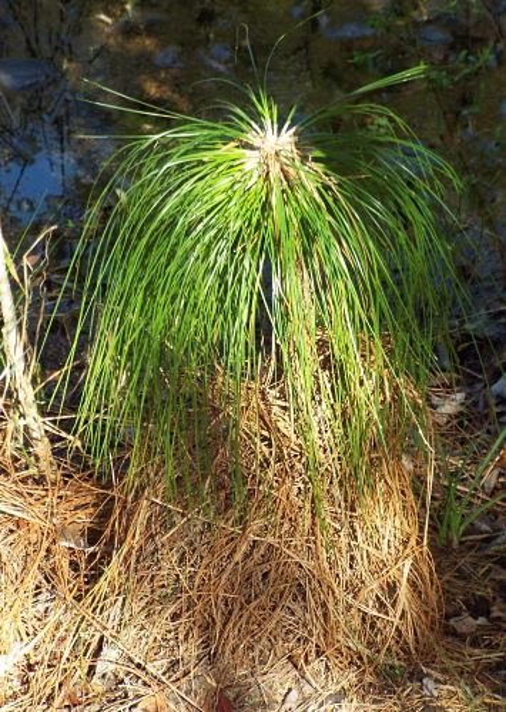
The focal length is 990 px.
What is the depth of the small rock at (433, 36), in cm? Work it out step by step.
Endpoints: (418, 37), (452, 37)
True size ≈ 18.8 cm
Size in the image = 452 - 418 = 34 px
Distance from the camera = focal length * true size / size in the image = 990 * 18.8 / 34 = 547.4 cm
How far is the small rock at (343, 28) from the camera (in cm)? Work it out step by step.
Endpoints: (318, 24), (374, 32)
True size ≈ 32.0 cm
Size in the image = sqrt((374 - 318)^2 + (32 - 24)^2) = 57 px
Distance from the camera = focal length * true size / size in the image = 990 * 32.0 / 57 = 555.8 cm
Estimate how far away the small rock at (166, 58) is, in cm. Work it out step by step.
Endpoints: (153, 58), (182, 58)
True size ≈ 16.4 cm
Size in the image = 182 - 153 = 29 px
Distance from the camera = focal length * true size / size in the image = 990 * 16.4 / 29 = 559.9 cm
